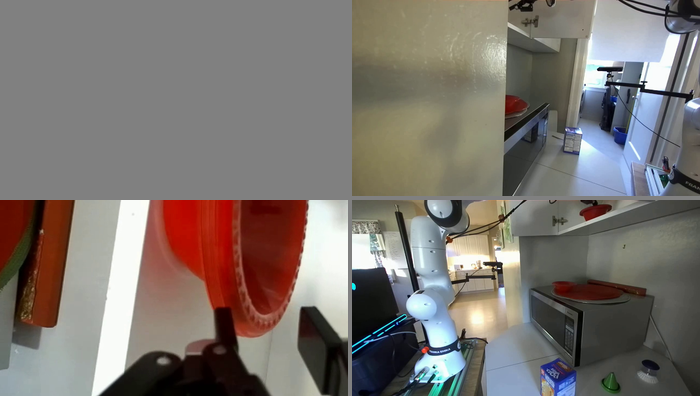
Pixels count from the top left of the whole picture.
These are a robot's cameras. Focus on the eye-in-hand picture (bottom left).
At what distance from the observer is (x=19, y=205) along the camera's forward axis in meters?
0.577

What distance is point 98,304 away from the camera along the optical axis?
0.623 meters

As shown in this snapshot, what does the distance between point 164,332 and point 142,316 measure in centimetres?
2.6

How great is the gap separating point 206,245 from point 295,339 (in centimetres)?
31.0

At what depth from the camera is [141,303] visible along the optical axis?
210 mm

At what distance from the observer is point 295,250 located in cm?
25.4

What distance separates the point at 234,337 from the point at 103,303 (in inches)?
19.68

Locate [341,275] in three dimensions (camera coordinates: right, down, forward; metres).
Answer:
(0.191, -0.025, 0.422)

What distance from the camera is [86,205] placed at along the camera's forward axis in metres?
0.641

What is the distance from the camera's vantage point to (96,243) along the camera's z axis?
2.062ft

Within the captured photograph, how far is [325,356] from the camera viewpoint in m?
0.134

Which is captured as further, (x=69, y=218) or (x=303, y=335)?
(x=69, y=218)

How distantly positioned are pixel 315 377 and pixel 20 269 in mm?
569

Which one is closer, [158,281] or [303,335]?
[303,335]

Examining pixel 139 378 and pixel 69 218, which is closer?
pixel 139 378

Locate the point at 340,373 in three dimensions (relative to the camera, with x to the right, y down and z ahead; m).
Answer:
(0.053, 0.024, 0.119)

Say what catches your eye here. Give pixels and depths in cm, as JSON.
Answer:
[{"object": "red bowl", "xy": [188, 202], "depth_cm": 19.7}]

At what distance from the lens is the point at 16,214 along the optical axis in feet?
1.880
